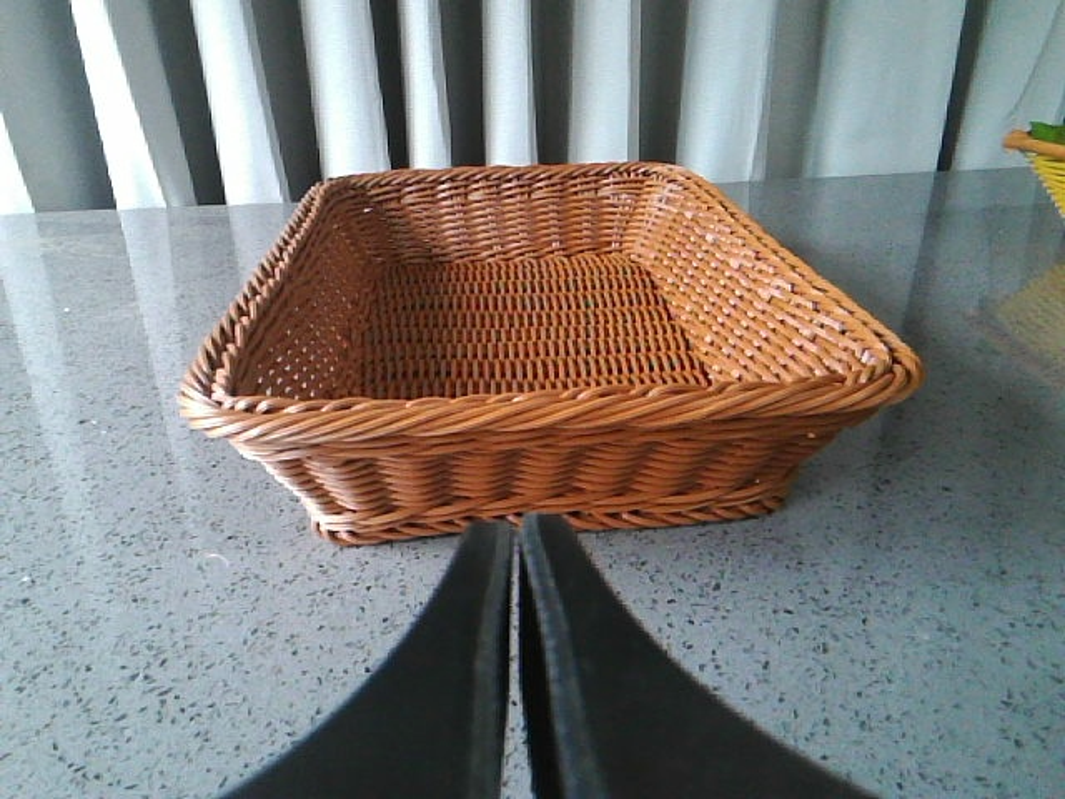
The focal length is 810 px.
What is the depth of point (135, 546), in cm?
30.1
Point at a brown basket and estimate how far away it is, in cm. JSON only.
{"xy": [589, 345], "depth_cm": 42.3}
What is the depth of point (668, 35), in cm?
73.9
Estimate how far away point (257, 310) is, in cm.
33.2
